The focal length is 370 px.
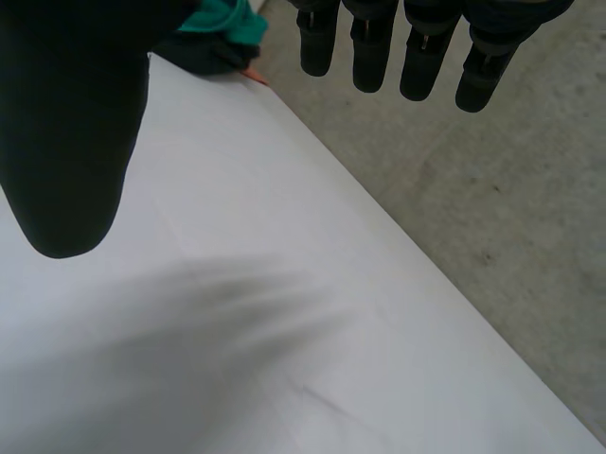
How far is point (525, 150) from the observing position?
614mm

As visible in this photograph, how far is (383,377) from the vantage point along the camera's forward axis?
0.30 m

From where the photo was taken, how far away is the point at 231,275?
27.2 centimetres

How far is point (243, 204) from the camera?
36.2 centimetres

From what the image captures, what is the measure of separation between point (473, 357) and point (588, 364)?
25.3cm

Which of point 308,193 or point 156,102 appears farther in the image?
point 308,193

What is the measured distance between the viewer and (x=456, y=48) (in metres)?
0.68

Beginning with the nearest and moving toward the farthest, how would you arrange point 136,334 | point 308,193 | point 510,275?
point 136,334
point 308,193
point 510,275

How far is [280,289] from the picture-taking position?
29.7 cm

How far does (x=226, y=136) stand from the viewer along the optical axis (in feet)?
1.52

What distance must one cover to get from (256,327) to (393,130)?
1.957 feet

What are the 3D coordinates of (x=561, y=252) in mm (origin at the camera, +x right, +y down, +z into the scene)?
(413, 44, 584)

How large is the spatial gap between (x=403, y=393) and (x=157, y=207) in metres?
0.24

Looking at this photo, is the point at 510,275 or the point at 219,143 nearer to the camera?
the point at 219,143

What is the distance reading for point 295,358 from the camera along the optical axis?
0.819 ft

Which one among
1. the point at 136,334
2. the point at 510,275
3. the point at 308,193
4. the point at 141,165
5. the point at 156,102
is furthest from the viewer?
the point at 510,275

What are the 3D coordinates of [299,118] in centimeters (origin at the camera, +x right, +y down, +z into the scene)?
(0.0, -24.5, 86.7)

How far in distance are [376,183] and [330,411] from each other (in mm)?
578

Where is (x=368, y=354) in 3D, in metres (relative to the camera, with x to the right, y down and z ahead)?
(0.057, 0.108, 0.309)

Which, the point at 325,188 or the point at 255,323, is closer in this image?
the point at 255,323

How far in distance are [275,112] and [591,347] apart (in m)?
0.67

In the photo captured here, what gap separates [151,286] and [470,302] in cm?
59.4

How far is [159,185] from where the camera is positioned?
0.30 meters
